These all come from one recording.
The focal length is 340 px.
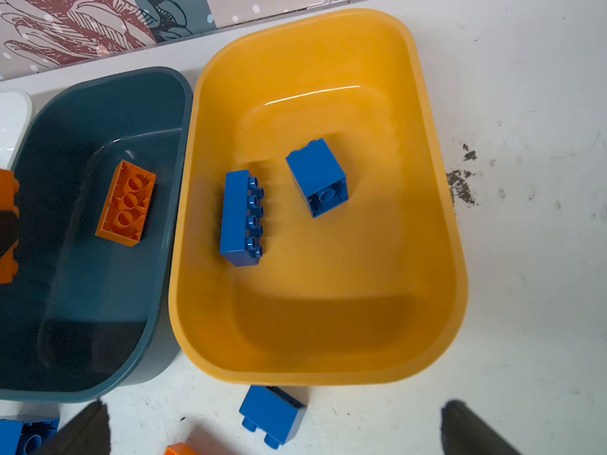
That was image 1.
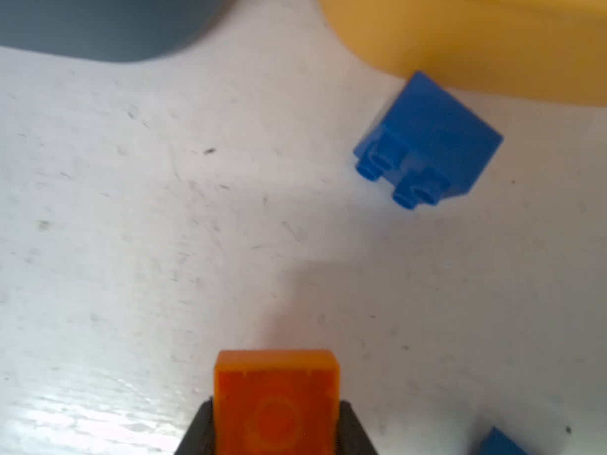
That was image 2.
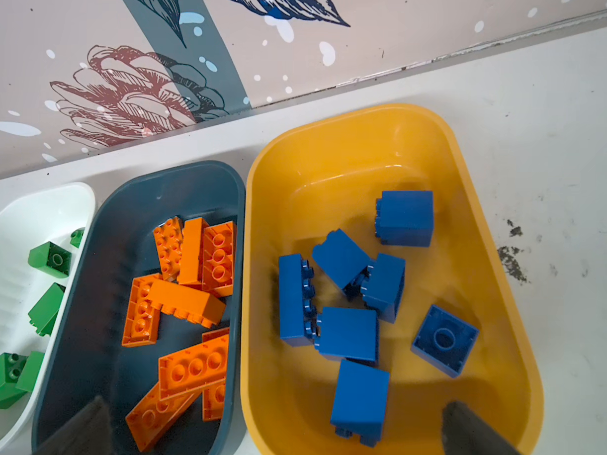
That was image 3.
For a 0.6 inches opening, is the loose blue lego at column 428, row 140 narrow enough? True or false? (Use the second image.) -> false
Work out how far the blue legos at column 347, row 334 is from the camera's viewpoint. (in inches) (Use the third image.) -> About 9.2 inches.
